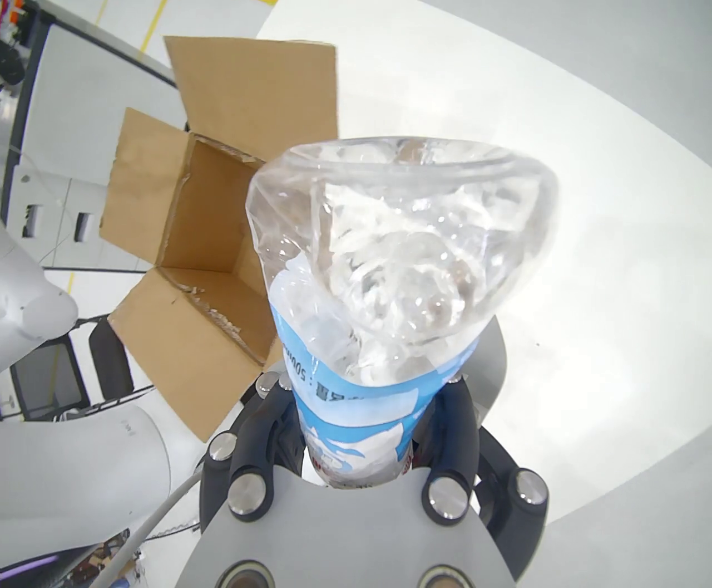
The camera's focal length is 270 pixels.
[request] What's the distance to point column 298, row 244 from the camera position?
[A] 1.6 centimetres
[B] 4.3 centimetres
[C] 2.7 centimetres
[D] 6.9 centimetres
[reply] D
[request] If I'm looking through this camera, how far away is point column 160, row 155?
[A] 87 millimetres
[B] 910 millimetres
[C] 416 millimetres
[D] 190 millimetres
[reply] C
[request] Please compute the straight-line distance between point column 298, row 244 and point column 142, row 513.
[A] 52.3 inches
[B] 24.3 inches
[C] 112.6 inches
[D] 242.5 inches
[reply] B
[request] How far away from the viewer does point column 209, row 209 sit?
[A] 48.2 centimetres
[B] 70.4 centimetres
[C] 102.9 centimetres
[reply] A
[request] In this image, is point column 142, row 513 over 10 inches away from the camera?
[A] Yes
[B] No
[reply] A
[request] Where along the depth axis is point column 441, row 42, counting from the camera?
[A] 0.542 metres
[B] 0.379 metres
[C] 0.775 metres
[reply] B
